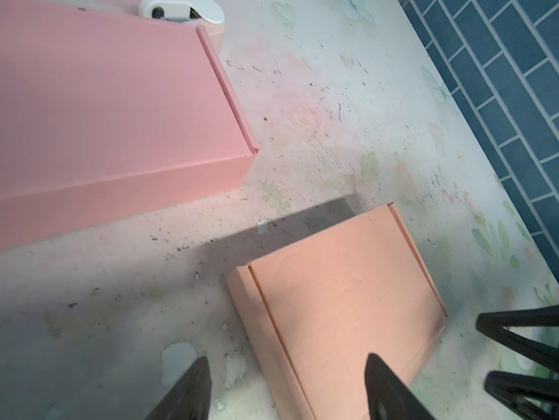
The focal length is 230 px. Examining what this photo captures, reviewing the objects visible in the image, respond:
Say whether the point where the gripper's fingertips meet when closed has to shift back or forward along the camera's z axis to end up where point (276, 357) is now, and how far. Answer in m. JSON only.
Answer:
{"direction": "forward", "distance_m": 0.029}

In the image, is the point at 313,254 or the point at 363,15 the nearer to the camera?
the point at 313,254

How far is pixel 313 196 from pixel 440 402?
217 millimetres

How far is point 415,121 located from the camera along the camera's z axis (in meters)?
0.395

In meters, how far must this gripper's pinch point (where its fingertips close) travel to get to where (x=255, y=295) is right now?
0.041

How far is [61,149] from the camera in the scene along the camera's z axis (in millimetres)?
113

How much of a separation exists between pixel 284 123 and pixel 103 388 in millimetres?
235

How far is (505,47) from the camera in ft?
1.618

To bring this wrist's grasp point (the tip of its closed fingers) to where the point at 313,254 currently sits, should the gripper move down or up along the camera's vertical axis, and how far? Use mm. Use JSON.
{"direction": "up", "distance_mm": 30}

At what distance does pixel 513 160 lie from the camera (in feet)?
1.652

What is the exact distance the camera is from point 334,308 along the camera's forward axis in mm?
143

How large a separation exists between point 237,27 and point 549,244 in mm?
696

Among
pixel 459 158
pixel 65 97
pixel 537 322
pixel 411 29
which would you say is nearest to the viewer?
pixel 65 97

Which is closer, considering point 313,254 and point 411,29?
point 313,254

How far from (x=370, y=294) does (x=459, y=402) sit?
0.573 ft

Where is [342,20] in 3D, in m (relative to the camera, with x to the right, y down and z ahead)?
(0.103, -0.284, 0.403)

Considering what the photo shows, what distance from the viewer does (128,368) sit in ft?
0.405

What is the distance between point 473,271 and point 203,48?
393 millimetres

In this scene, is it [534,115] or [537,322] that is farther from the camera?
[534,115]

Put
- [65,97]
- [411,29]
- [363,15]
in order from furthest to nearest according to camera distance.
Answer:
[411,29], [363,15], [65,97]

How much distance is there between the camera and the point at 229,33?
0.869 ft

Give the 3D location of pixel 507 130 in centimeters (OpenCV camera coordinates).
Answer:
(49.0, -15.7, 50.5)

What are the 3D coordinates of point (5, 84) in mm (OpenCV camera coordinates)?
(-122, -52, 114)

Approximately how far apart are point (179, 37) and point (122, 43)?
38mm

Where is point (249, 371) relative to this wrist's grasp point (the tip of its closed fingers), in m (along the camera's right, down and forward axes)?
(-0.021, 0.040, 0.057)

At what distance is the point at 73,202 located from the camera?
0.117 metres

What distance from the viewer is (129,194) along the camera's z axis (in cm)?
13.4
